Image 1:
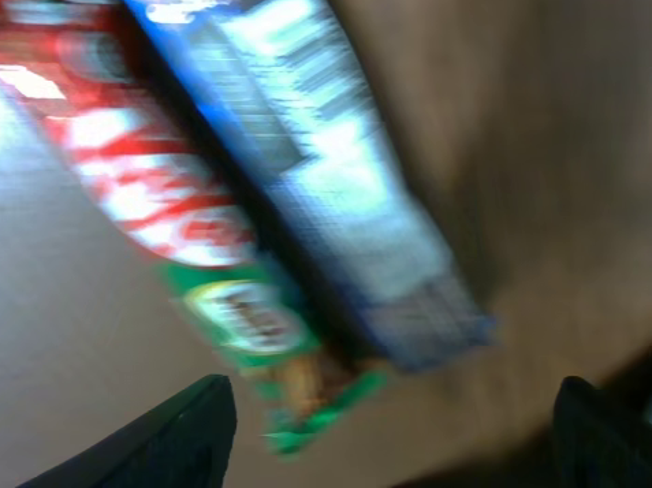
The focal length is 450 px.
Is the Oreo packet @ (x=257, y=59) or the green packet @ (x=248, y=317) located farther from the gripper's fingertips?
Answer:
The Oreo packet
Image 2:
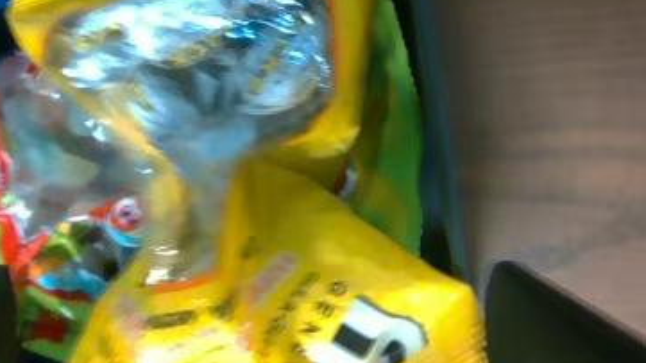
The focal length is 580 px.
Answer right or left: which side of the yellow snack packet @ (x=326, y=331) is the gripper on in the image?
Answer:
Left
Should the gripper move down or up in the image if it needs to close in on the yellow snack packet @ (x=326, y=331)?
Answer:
Down
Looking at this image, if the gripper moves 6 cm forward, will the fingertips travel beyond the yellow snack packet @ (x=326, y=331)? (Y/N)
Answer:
Y
